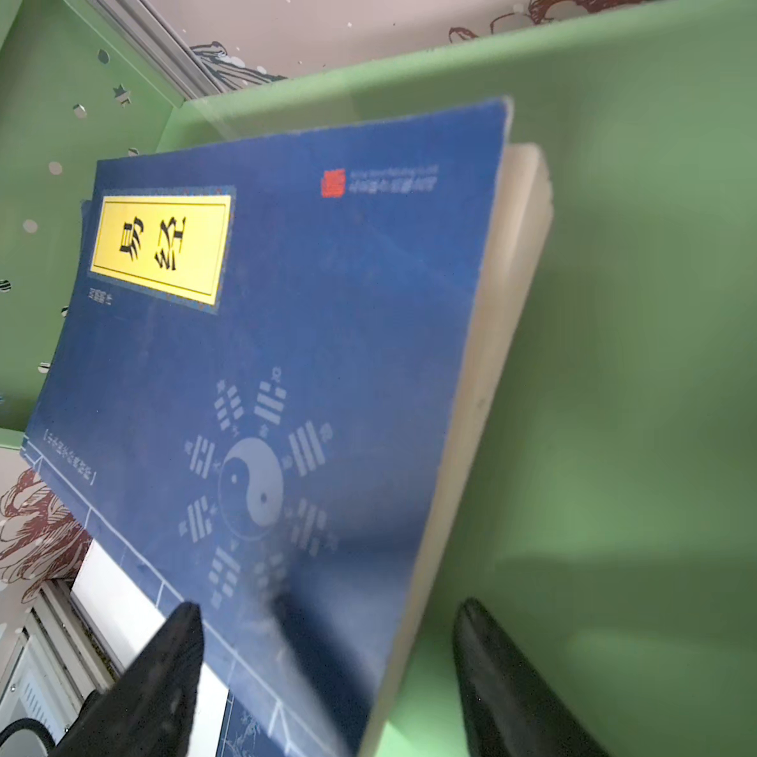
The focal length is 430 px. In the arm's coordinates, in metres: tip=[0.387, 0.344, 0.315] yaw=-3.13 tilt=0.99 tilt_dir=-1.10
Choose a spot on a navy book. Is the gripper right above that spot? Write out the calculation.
Navy book: pixel (244, 421)
Going straight down, the gripper lands at: (325, 622)
Gap right in the image ≈ -0.020 m
Gap up in the image ≈ 0.044 m
Image right, in the arm's axes = (cos(yaw), sin(yaw)) = (cos(-3.13), sin(-3.13)) = (-1.000, -0.012)
Image up, in the arm's axes = (-sin(yaw), cos(yaw)) = (0.012, -1.000)
Move = gap right × image right + gap up × image up = -0.020 × (-1.000, -0.012) + 0.044 × (0.012, -1.000) = (0.021, -0.044) m
New position = tip + move = (0.387, 0.344) + (0.021, -0.044) = (0.408, 0.300) m
Distance to move = √(0.021² + (-0.044)²) = 0.049 m
Lined up (within 0.02 m)? 0.049 ≥ 0.02, so no
